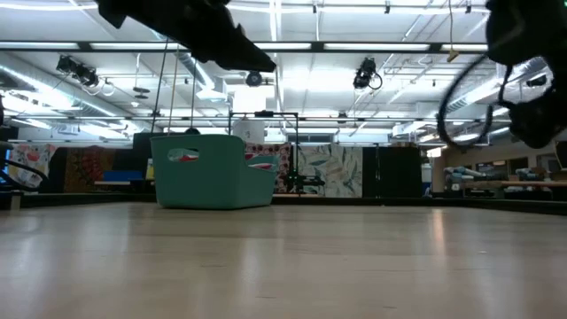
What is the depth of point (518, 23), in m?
0.263
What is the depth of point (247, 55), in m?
0.325
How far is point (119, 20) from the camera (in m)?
0.364
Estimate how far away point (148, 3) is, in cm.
32.8
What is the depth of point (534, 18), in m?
0.252
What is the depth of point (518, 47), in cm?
26.5
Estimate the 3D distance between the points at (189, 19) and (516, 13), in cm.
30.9
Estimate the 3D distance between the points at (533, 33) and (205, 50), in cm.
30.9
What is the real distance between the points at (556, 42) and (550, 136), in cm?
11.7
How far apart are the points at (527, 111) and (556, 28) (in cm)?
8.3
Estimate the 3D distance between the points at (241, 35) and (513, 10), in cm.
26.4
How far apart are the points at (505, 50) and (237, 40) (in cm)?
26.7
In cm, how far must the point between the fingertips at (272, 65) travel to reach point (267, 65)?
1.8
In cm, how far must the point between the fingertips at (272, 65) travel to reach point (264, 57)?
2.1
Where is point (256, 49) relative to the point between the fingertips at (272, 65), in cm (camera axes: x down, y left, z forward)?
-1.1, 1.7, -2.3
